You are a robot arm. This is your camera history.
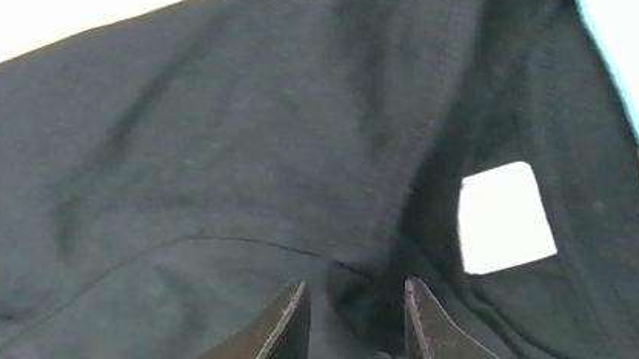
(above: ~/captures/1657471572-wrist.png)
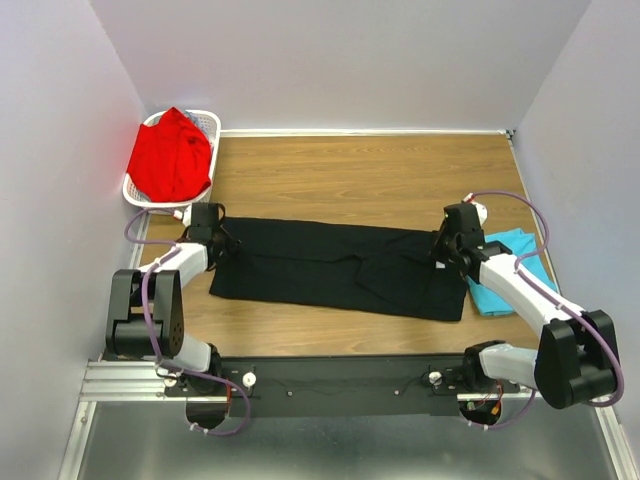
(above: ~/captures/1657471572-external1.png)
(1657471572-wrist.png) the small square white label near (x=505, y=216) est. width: 0.028 m
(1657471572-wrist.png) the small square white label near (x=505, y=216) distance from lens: 0.192 m
